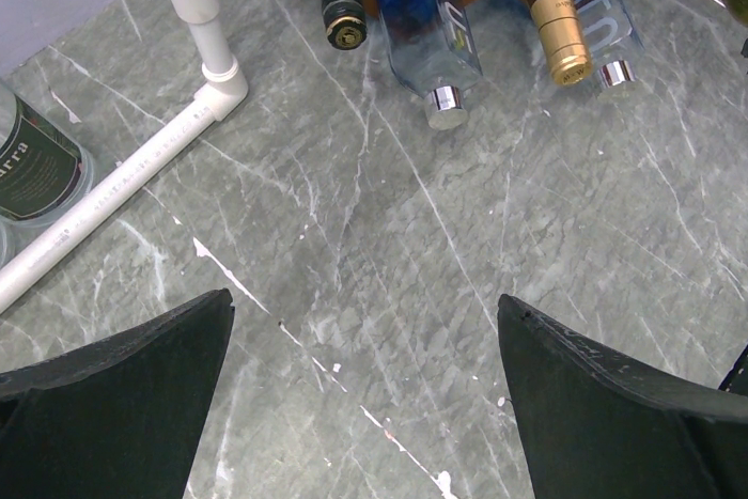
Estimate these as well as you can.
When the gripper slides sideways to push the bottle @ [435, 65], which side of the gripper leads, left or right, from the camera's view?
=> Right
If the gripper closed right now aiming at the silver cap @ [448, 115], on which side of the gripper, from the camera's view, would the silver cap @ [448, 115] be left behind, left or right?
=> Right
